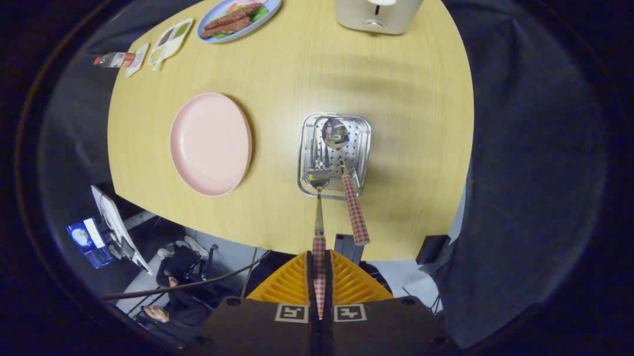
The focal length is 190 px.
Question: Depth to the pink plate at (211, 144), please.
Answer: Approximately 32.2 centimetres.

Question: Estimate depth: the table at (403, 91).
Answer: Close to 24.8 centimetres.

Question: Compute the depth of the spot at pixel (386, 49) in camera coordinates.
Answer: I'd estimate 22.8 centimetres.

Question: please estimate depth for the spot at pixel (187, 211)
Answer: 39.3 centimetres from the camera.

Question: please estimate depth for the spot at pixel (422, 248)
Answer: 31.6 centimetres.

